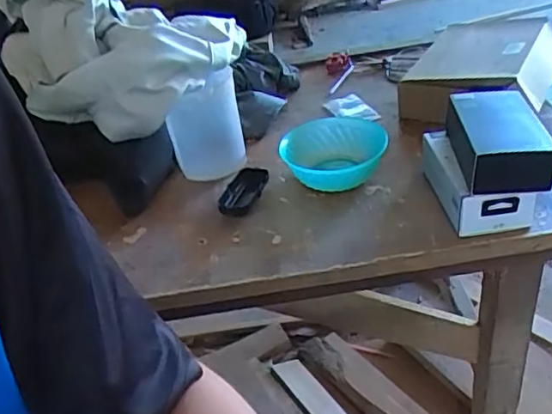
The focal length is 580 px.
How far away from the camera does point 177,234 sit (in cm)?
89.1

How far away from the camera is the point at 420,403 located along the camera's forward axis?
4.262ft

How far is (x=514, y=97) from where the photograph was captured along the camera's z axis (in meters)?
0.816

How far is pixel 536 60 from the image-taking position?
3.394ft

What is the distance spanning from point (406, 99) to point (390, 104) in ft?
0.258

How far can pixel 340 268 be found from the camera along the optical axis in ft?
2.526

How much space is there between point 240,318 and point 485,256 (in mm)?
857

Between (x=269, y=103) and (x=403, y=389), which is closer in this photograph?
(x=269, y=103)

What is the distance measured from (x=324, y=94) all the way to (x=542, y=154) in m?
0.608

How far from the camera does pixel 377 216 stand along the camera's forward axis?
85.3 centimetres

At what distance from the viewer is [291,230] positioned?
2.807 feet

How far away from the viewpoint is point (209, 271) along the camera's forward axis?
808 mm

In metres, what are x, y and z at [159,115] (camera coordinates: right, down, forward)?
(-0.189, -0.148, 0.950)

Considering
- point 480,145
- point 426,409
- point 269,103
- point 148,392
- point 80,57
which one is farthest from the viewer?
point 426,409

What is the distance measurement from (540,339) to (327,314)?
2.166ft

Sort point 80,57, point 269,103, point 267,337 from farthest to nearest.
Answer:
1. point 267,337
2. point 269,103
3. point 80,57

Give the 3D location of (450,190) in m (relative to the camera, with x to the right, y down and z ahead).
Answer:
(0.240, -0.023, 0.794)

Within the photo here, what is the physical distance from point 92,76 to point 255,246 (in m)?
0.399

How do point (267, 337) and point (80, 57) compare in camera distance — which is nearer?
point (80, 57)

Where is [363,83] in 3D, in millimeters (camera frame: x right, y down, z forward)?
(194, -273, 1280)

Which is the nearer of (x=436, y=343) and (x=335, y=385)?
(x=436, y=343)

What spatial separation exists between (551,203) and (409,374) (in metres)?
0.681

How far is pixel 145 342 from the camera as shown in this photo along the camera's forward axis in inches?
12.11
